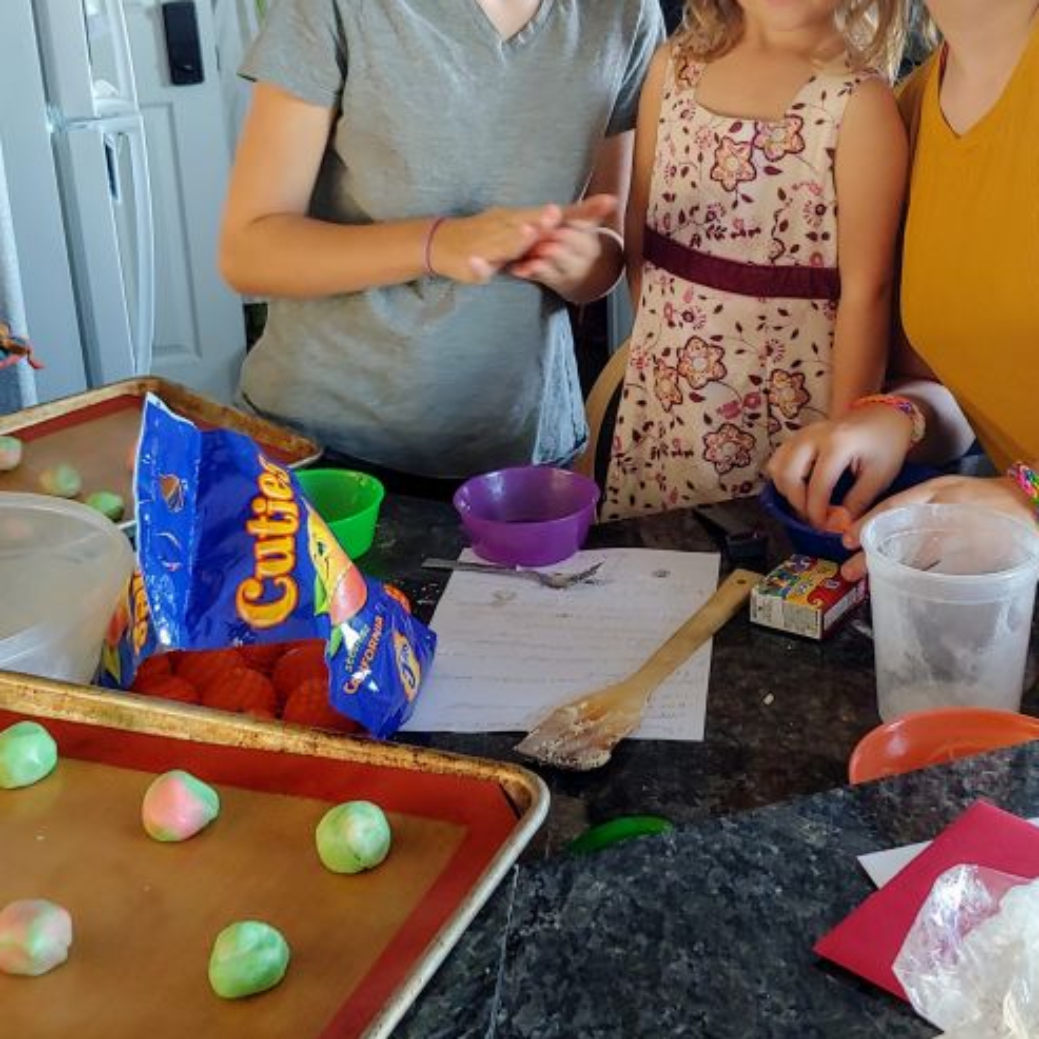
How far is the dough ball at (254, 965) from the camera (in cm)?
60.1
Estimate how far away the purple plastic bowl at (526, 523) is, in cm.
126.7
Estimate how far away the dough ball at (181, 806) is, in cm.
69.1
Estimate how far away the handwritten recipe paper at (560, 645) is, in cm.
110.3
